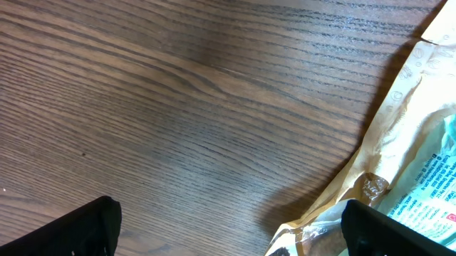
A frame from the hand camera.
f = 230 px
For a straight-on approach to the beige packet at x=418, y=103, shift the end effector 100 mm to the right and 31 mm up.
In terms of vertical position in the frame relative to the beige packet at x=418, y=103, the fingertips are further down.
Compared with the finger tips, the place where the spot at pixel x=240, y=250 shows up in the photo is lower.
